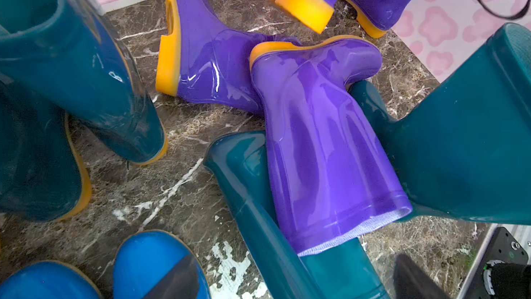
Operator: If the dark teal rain boot at pixel (498, 152) and the purple boot at pixel (339, 195) swapped places, which way would the purple boot at pixel (339, 195) have to move across the image, left or right?
Robot: right
Operator: If someone said the purple boot at pixel (339, 195) is to the right of the dark teal rain boot at pixel (498, 152) in this photo, would they be right?
Robot: no
